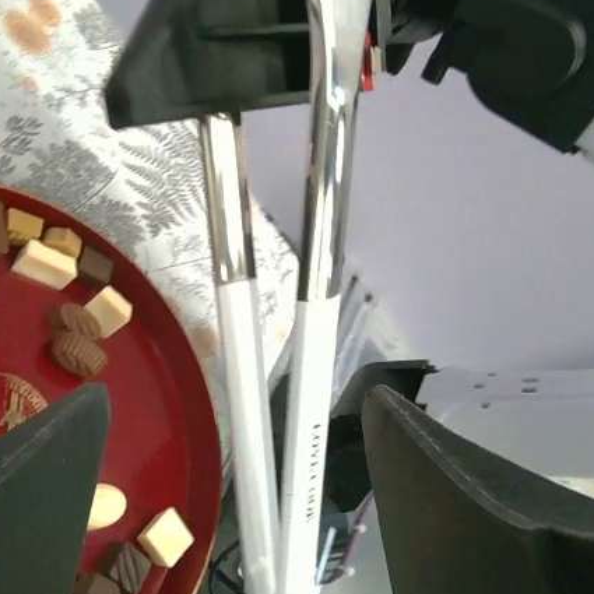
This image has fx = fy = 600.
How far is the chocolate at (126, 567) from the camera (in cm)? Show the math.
Actual size ≈ 2.9 cm
Edge pixels: (111, 547), (141, 588)
Apparent size = √((141 - 111)² + (588 - 547)²) = 51 px
Depth = focal length · actual size / apparent size = 600 · 2.9 / 51 = 34.1 cm
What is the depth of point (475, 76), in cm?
24.6
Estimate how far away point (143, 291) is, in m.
0.43
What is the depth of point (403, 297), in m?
0.72
